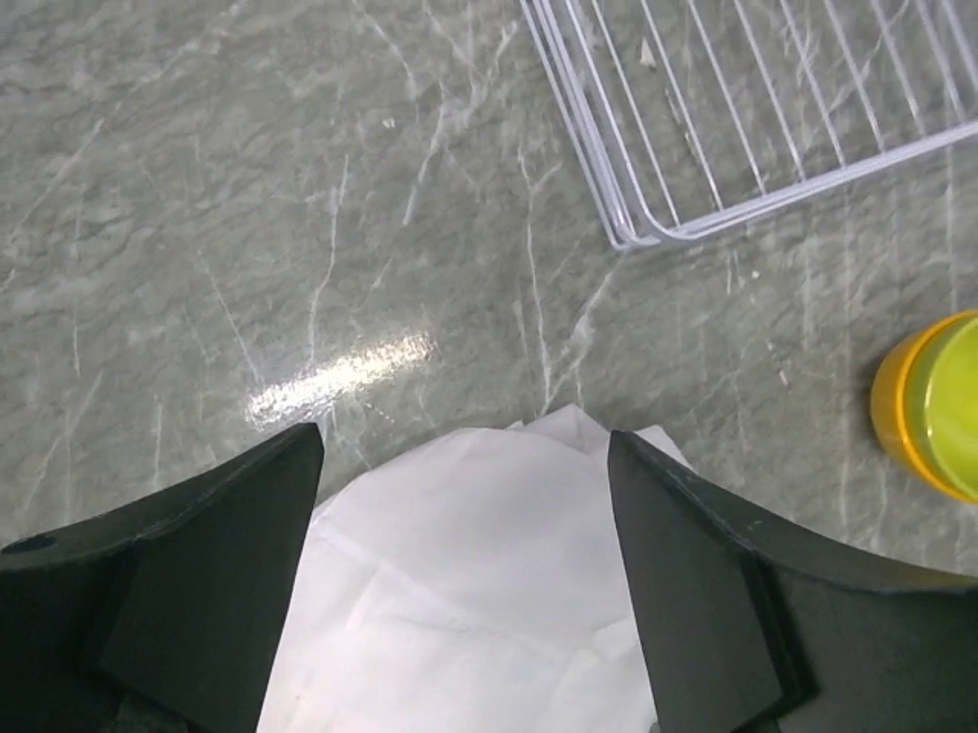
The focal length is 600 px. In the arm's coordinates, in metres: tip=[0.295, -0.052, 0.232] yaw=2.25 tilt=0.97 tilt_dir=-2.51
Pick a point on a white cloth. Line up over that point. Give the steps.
White cloth: pixel (472, 597)
Going straight down, the gripper lands at: (455, 429)
Offset right in the picture ≈ 0.010 m
Offset up in the picture ≈ -0.091 m
Picture right, in the arm's axes = (cos(yaw), sin(yaw)) = (cos(2.25), sin(2.25)) = (-0.628, 0.778)
Picture up, in the arm's axes = (-sin(yaw), cos(yaw)) = (-0.778, -0.628)
Move = offset right · picture right + offset up · picture up = 0.010 · (-0.628, 0.778) + (-0.091) · (-0.778, -0.628) = (0.065, 0.065) m
Target = tip + move = (0.295, -0.052) + (0.065, 0.065) = (0.360, 0.013) m
Distance to move = √(0.065² + 0.065²) = 0.092 m
Lined up already (within 0.02 m)? 0.092 ≥ 0.02, so no
